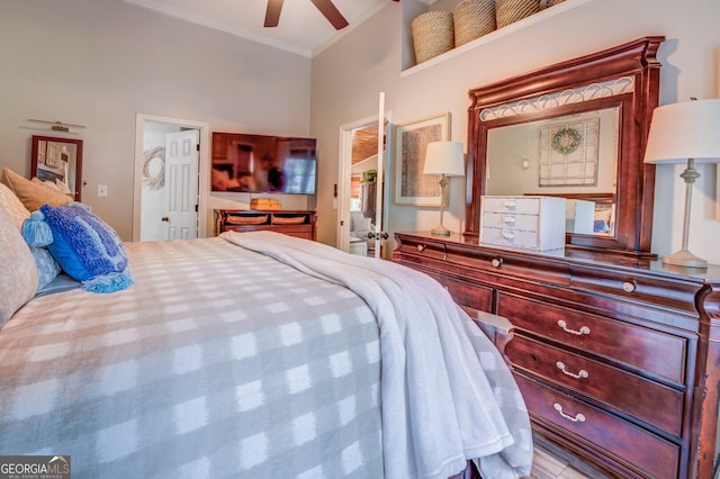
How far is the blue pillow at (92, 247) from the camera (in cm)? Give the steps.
Endpoints: (75, 203), (96, 293)
Physical size: about 30.0 cm
Size in the image = sqrt((96 - 75)^2 + (293 - 203)^2) = 92 px
Focal length: about 340 px
Distance = focal length * physical size / size in the image = 340 * 30.0 / 92 = 110.9 cm
